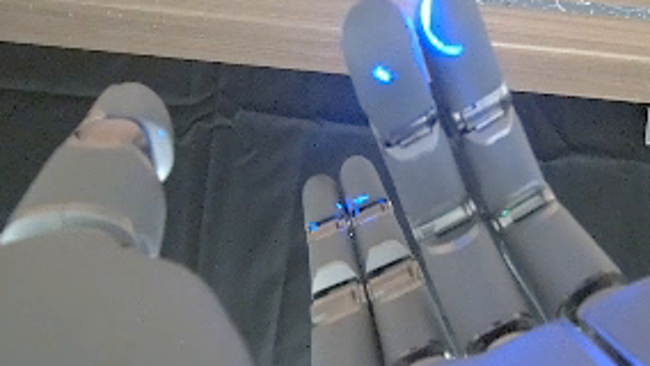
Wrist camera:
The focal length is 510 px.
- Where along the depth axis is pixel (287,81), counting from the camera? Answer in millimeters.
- roughly 629mm
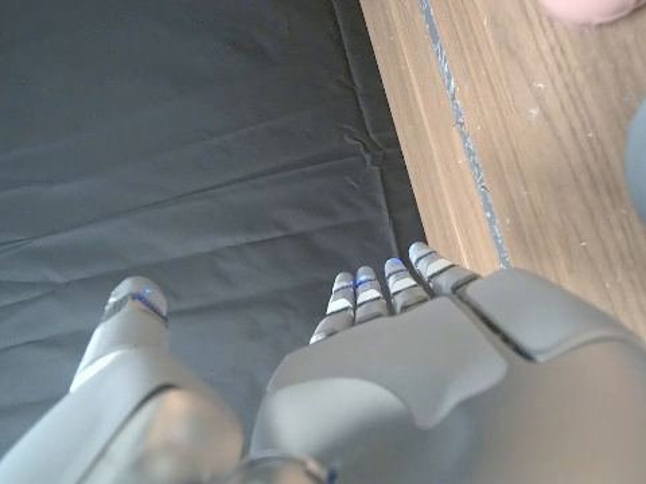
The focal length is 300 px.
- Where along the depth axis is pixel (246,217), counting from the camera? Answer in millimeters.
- roughly 541mm
